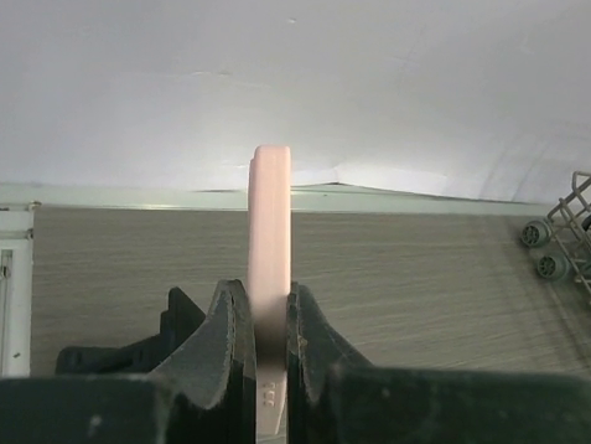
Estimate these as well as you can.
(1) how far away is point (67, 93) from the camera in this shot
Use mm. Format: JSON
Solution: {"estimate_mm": 386}
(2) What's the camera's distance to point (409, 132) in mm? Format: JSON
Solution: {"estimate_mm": 545}
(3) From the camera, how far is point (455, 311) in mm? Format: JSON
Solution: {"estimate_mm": 512}
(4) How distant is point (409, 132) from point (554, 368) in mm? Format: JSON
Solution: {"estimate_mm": 296}
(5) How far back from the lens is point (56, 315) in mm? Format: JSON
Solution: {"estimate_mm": 356}
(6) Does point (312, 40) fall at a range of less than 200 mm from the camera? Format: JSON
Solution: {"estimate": false}
